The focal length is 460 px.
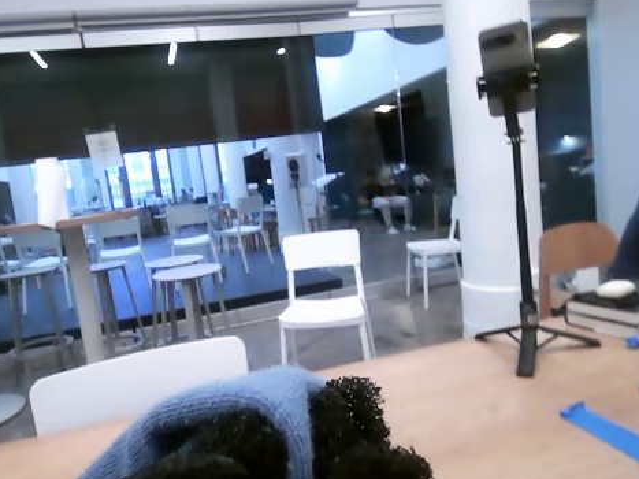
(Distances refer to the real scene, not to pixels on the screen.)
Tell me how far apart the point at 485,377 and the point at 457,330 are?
67.73 inches

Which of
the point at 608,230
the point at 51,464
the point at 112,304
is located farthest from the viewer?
the point at 112,304

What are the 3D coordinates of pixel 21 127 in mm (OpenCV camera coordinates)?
(-1752, -659, 2567)

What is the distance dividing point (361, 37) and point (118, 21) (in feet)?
5.14

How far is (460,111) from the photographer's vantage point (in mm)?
2188

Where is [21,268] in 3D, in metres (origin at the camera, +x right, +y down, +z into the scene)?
(-1.757, 0.174, 2.566)

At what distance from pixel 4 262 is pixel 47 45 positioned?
128.4cm

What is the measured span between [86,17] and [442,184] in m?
2.56

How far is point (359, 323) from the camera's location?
6.163ft

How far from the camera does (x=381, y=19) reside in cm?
306.8

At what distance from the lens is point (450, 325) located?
2556mm

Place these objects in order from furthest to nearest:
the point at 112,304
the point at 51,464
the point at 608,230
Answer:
the point at 112,304
the point at 608,230
the point at 51,464

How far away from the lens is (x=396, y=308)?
9.722 ft

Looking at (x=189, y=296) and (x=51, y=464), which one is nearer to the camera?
(x=51, y=464)

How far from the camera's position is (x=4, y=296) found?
8.570ft

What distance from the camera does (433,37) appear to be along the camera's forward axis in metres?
3.34

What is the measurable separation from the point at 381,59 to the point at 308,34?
0.53 meters

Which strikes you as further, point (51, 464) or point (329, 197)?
point (329, 197)

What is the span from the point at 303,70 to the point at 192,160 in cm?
95.4

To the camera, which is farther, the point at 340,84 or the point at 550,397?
the point at 340,84

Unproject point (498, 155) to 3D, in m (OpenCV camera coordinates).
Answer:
(0.731, -0.347, 2.036)

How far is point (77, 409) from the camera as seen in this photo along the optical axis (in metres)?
0.81

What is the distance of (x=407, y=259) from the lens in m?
3.36
